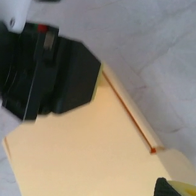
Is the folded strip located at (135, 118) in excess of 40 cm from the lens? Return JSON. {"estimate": false}
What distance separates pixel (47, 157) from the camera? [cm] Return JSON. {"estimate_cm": 24.4}
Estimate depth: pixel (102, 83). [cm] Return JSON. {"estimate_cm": 23.8}
